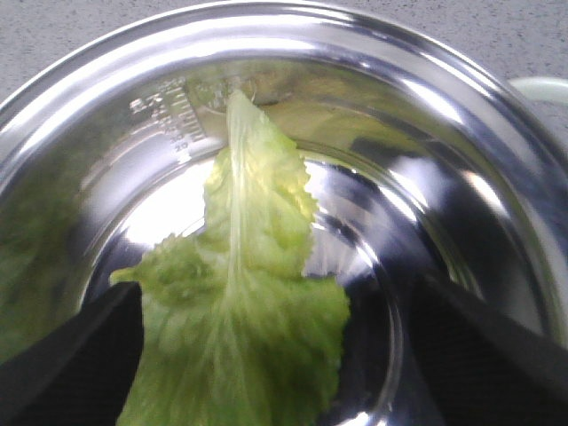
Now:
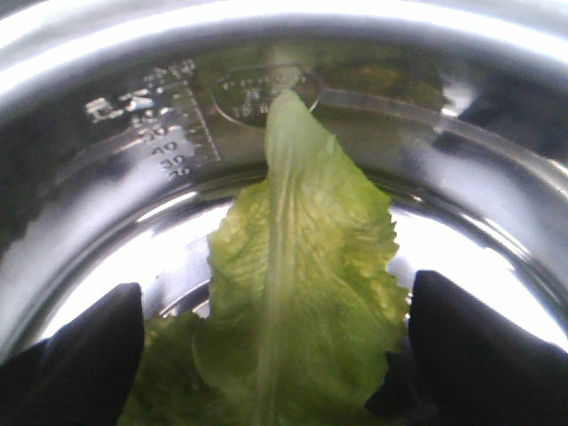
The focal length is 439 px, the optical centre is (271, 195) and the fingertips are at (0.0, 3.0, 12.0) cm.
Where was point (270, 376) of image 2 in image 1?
[236, 246]
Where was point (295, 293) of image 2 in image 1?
[247, 200]
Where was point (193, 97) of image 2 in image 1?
[185, 96]
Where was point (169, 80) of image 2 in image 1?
[172, 87]
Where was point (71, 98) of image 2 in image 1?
[122, 100]
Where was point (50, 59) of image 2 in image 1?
[110, 81]
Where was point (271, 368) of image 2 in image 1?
[236, 242]
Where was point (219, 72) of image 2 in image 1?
[198, 81]
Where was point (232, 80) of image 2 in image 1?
[205, 86]
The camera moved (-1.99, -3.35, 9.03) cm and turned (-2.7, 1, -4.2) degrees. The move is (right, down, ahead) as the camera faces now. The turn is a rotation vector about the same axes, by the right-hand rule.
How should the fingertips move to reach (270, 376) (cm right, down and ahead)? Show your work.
Match in image 1: (236, 246)
Lens distortion: small
Without the rotation = (236, 246) rotated by (2.7, -1, 4.2) degrees = (226, 222)
Shift in y = 222 − 376 = -154 px
Pixels from centre = 222 − 195 = 27 px
Depth = (focal length × move down − pixels from centre × move ahead) / shift = (439 × (-3.35) − 27 × 9.03) / (-154) = (-1470.65 − 243.81) / (-154) = -1714.46 / (-154) = 11.1 cm
Right of the camera = (x − centre x) × depth / focal length = (270 − 271) × 11.1 / 439 = 0.0 cm
Down from the camera = (y − centre y) × depth / focal length = (376 − 195) × 11.1 / 439 = 4.6 cm
Offset = (right, down, depth) − fingertips = (0.0, 4.6, 11.1) − (0.0, 3.0, 12.0) = (0.0, 1.6, -0.9) cm
Between the fingers? maybe
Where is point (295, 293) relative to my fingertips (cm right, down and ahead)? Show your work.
Match in image 1: (247, 200)
Lens distortion: small
Without the rotation = (247, 200) rotated by (2.7, -1, 4.2) degrees = (240, 177)
Shift in y = 177 − 293 = -116 px
Pixels from centre = 177 − 195 = -18 px
Depth = (focal length × move down − pixels from centre × move ahead) / shift = (439 × (-3.35) − (-18) × 9.03) / (-116) = (-1470.65 − (-162.54)) / (-116) = -1308.11 / (-116) = 11.3 cm
Right of the camera = (x − centre x) × depth / focal length = (295 − 271) × 11.3 / 439 = 0.6 cm
Down from the camera = (y − centre y) × depth / focal length = (293 − 195) × 11.3 / 439 = 2.5 cm
Offset = (right, down, depth) − fingertips = (0.6, 2.5, 11.3) − (0.0, 3.0, 12.0) = (0.6, -0.5, -0.7) cm
Between the fingers? yes
